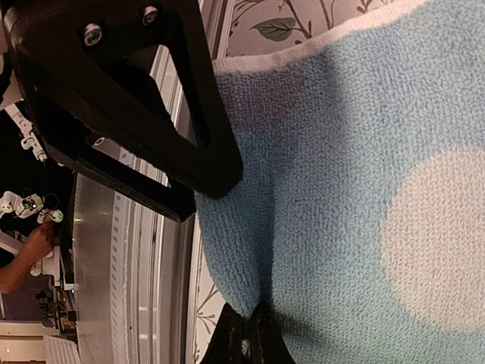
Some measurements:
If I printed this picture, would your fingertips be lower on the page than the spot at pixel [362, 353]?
No.

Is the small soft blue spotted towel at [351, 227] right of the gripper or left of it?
The answer is right.

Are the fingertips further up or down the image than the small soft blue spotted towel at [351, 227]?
In the image, the fingertips appear further down.

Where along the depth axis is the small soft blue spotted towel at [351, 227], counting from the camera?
7.0 cm, roughly.

